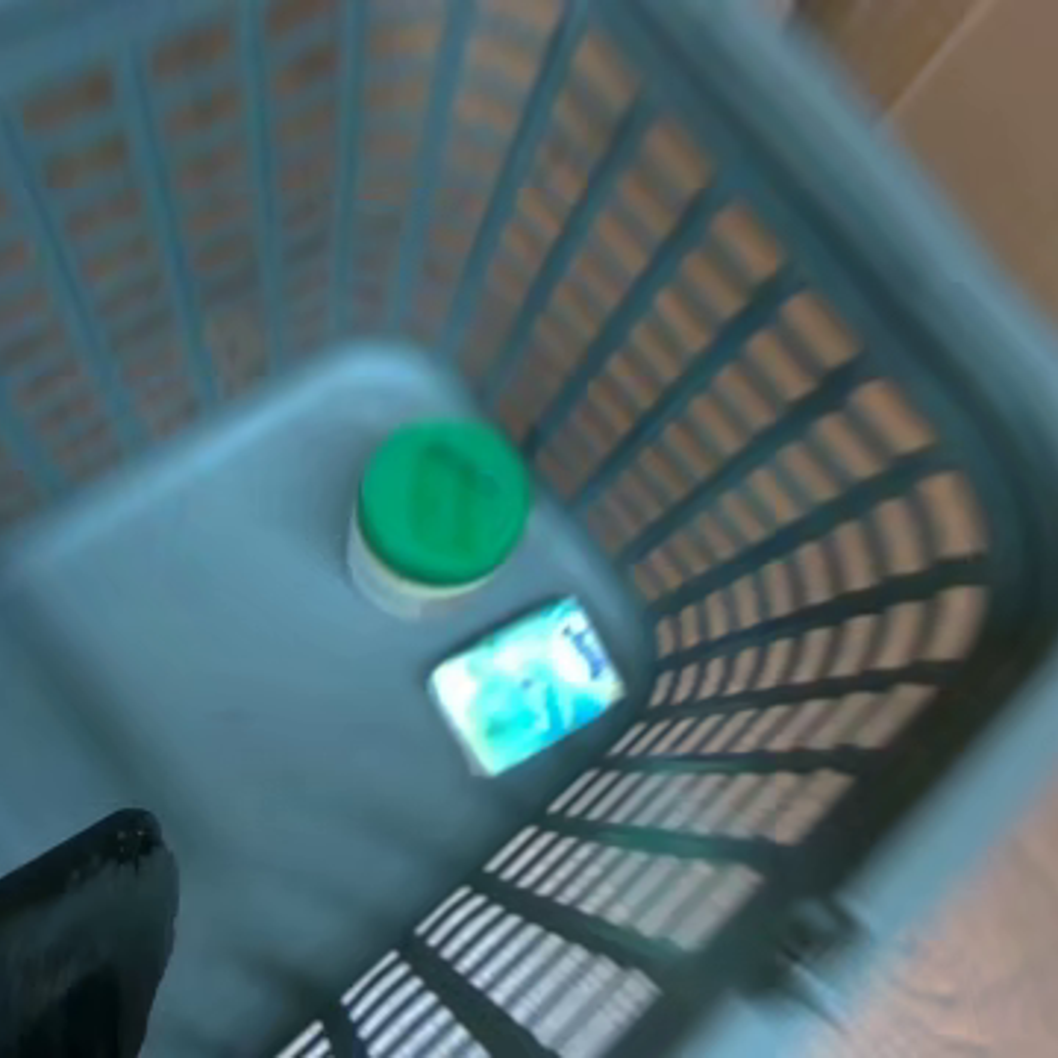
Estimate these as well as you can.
Euclidean distance the green-lidded jar at (442, 512) to the pale green packet at (524, 689)	91 mm
grip width for the pale green packet at (524, 689)	76 mm
